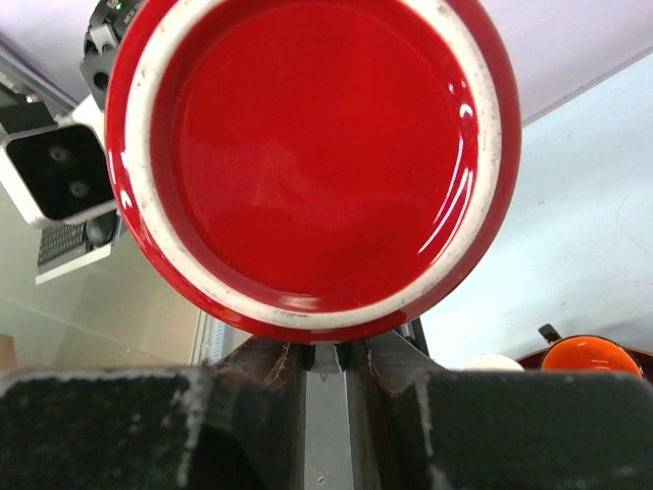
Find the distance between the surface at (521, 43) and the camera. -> Around 66.0 cm.
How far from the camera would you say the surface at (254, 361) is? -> Its depth is about 7.9 cm.
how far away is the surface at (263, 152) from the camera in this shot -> 9.0 cm or so.
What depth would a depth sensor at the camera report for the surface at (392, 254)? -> It's 9.4 cm away.
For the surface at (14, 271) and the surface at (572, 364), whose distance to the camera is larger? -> The surface at (14, 271), I'd say.
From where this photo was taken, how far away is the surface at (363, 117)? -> The camera is 8.9 cm from the surface at (363, 117).
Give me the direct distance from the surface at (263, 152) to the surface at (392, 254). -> Looks like 3.8 cm.
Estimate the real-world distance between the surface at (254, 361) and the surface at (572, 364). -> About 42.9 cm apart.
